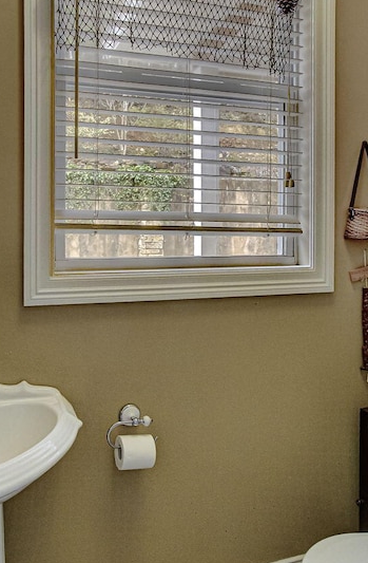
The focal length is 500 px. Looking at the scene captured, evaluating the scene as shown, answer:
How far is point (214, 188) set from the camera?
173 centimetres

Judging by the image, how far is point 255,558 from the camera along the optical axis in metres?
1.85

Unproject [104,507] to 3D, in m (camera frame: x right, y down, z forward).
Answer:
(-0.25, 0.71, 1.63)

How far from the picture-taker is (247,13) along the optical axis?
1.69 metres

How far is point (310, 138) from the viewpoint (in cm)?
180

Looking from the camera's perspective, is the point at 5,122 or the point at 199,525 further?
the point at 199,525

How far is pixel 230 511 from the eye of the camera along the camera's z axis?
1797mm

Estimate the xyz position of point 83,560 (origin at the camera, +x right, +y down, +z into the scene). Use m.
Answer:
(-0.32, 0.87, 1.61)

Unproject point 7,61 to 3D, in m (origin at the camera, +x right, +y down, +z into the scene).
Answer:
(-0.51, -0.64, 1.40)

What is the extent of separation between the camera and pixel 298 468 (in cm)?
188

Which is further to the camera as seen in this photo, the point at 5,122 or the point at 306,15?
the point at 306,15

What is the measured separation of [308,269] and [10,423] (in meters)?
1.10

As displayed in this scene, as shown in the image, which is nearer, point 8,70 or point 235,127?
point 8,70

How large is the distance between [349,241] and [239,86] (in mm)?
688

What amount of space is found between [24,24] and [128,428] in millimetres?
1265

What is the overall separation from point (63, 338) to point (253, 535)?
986mm

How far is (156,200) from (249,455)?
94 centimetres

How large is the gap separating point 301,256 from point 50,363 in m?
0.96

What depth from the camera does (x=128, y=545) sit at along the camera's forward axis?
1.67m

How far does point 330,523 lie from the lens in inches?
76.3

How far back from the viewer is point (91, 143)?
5.09 ft
